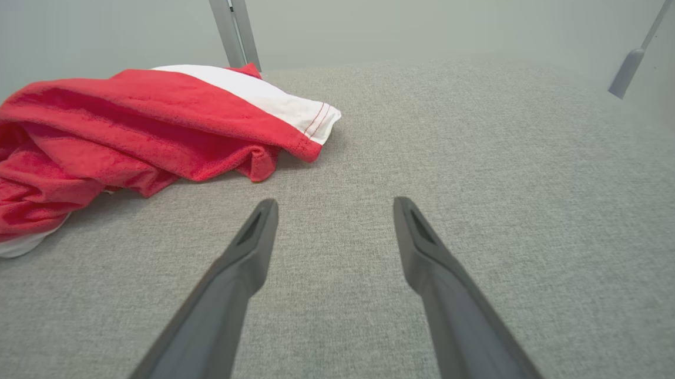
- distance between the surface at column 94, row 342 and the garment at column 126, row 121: 13.8 centimeters
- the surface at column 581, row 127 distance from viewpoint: 25.4 centimeters
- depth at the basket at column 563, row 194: not in frame
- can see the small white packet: no
